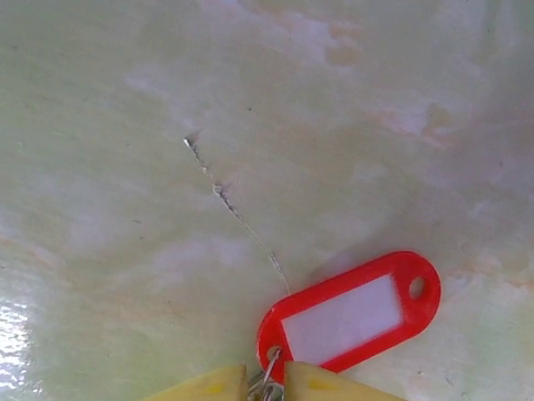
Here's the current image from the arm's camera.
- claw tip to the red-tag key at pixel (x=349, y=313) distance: 2.5 centimeters.
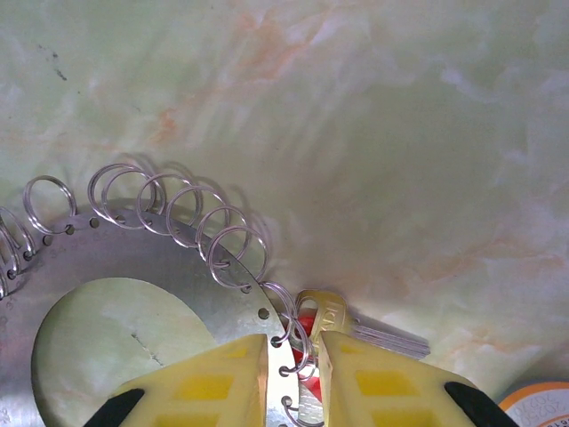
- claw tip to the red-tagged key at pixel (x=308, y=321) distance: 3.9 centimeters.
